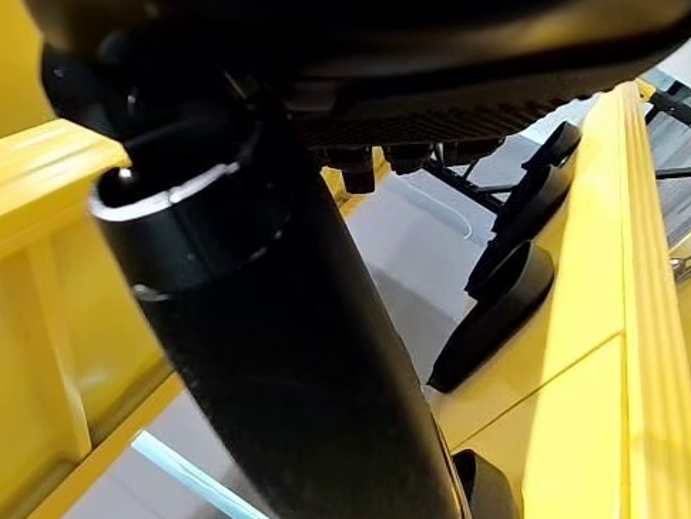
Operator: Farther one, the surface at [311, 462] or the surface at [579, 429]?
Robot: the surface at [579, 429]
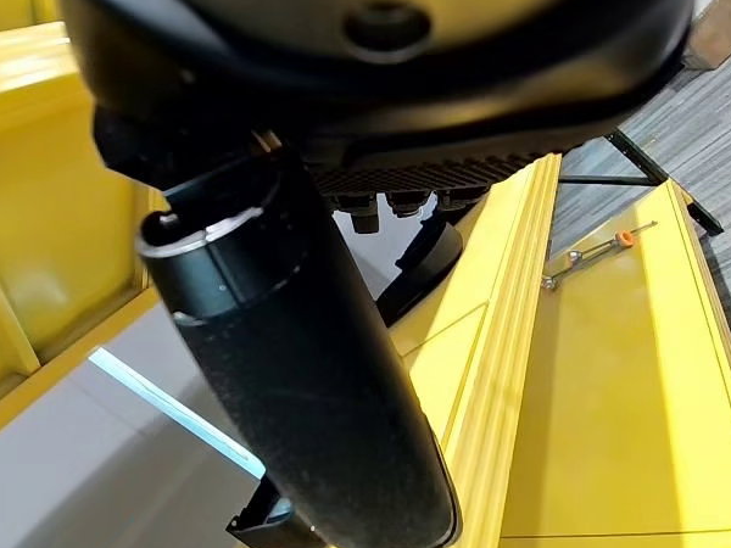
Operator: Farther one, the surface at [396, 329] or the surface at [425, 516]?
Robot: the surface at [396, 329]
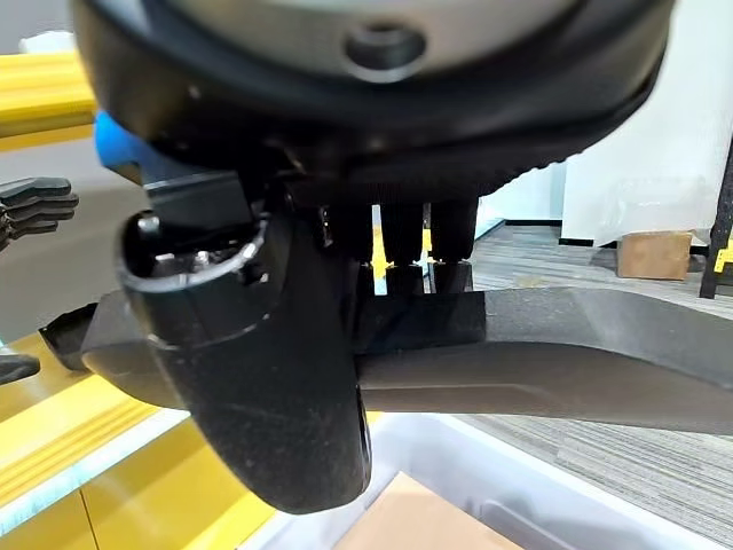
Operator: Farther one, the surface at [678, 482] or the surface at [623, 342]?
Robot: the surface at [678, 482]
